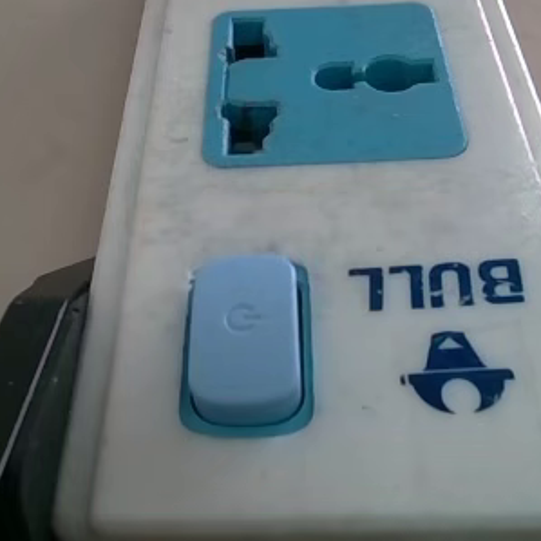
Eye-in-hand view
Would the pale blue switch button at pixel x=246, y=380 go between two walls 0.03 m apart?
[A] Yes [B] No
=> A
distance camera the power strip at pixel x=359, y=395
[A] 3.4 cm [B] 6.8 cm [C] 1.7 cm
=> B
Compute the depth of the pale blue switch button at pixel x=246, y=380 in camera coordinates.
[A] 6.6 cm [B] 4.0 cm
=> A
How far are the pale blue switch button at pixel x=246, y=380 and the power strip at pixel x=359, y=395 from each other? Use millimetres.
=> 11 mm
